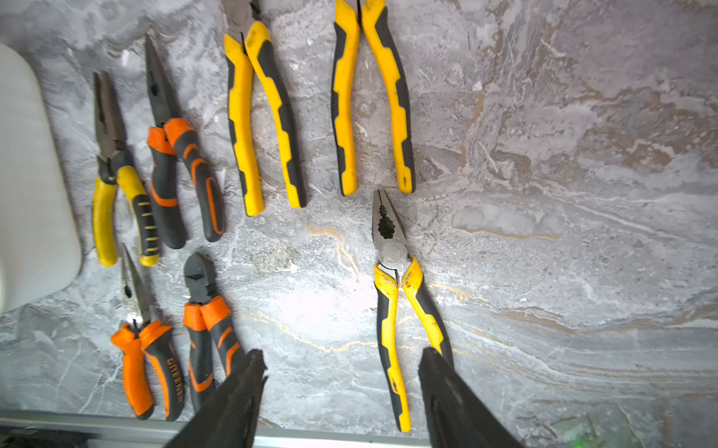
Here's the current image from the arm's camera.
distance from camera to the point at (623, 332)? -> The depth is 0.171 meters.
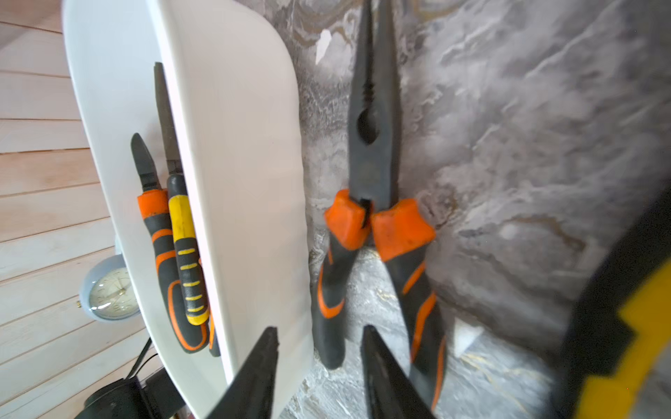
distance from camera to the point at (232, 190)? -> The depth is 0.086 meters.
